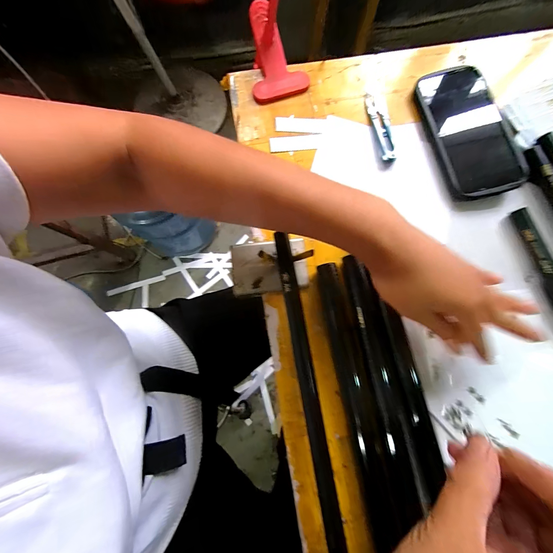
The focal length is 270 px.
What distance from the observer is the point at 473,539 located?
0.122 meters

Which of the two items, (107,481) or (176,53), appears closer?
(107,481)

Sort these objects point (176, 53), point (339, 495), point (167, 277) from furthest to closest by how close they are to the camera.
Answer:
1. point (176, 53)
2. point (167, 277)
3. point (339, 495)

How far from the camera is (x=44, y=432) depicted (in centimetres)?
17.6

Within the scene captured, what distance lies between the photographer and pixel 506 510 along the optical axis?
0.495ft

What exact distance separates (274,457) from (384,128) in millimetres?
971

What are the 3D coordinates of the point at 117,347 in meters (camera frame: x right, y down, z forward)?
(-0.171, 0.077, 0.286)

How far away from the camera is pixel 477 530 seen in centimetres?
12.4

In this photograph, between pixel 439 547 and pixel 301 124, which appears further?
pixel 301 124

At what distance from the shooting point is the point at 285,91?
33.8 centimetres

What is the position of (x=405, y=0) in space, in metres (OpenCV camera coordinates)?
(0.578, -1.235, 1.192)

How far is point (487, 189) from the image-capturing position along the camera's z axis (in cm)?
30.0

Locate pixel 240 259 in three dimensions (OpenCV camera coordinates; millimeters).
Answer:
(-40, -19, 293)

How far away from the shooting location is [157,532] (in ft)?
1.012

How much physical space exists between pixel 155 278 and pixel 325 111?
89.2 centimetres

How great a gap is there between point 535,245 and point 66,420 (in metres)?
0.463

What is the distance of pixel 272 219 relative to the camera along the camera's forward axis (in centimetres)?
22.9

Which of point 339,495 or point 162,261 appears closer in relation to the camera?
point 339,495

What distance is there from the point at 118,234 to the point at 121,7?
70.9cm

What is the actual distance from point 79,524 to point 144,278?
0.921 m

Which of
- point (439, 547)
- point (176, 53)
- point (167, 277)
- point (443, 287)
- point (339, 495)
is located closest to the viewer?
point (439, 547)

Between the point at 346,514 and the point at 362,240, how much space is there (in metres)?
0.257

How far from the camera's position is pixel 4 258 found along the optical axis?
0.171 m
